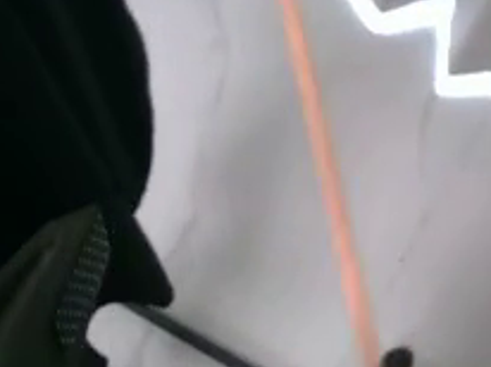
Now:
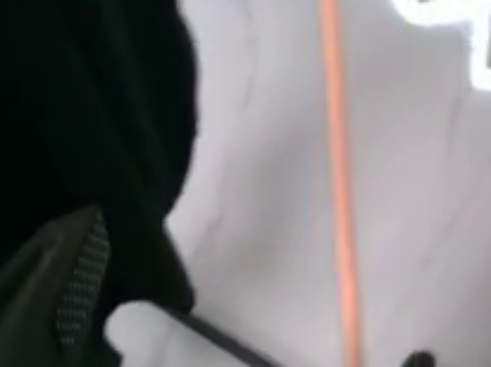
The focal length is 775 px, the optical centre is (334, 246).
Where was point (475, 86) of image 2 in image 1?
[439, 93]
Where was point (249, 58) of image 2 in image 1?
[219, 60]
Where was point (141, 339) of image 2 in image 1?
[120, 343]
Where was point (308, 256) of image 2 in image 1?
[283, 256]
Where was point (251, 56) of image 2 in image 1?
[221, 58]
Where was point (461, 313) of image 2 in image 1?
[434, 311]
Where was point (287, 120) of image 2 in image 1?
[258, 121]
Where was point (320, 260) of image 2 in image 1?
[295, 261]
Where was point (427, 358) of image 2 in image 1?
[405, 355]
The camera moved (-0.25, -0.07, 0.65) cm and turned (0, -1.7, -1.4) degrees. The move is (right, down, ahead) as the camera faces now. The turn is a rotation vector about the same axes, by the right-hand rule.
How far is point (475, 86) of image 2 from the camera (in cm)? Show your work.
Match in image 1: (439, 93)
Lens distortion: small
With the camera's turn undone = (439, 93) rotated by (0, 1.7, 1.4) degrees = (466, 95)
Shift in x = 466 - 475 = -9 px, too small to triangulate
Depth ≈ 122.1 cm
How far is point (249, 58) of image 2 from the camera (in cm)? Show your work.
Match in image 1: (219, 60)
Lens distortion: small
With the camera's turn undone = (219, 60) rotated by (0, 1.7, 1.4) degrees = (247, 58)
Shift in x = 247 - 249 = -2 px, too small to triangulate
Depth ≈ 119.0 cm
